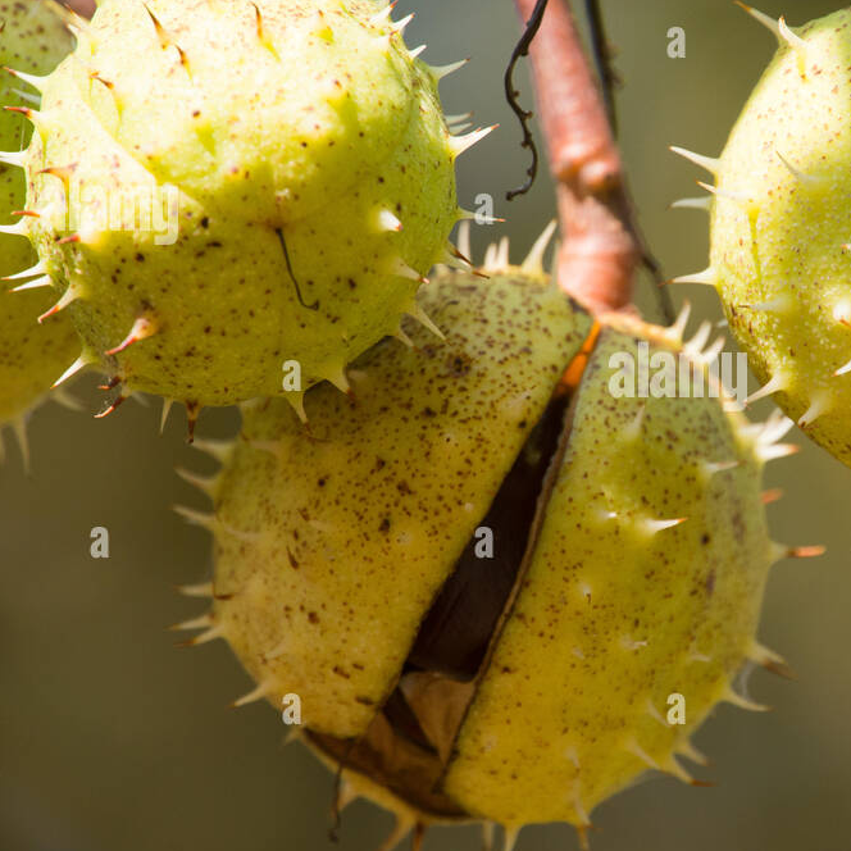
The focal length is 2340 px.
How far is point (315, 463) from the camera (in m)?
0.220
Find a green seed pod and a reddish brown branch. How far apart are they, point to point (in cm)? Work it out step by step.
Green seed pod: pixel (495, 560), depth ≈ 22.0 cm
Reddish brown branch: pixel (568, 105), depth ≈ 24.8 cm
Offset in the image plane ≈ 4.7 cm
Depth offset = 24.8 - 22.0 = 2.8 cm
Straight-line distance = sqrt(offset in the image plane^2 + depth offset^2) = sqrt(4.7^2 + 2.8^2) = 5.5 cm
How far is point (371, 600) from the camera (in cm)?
21.9
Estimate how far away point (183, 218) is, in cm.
19.4
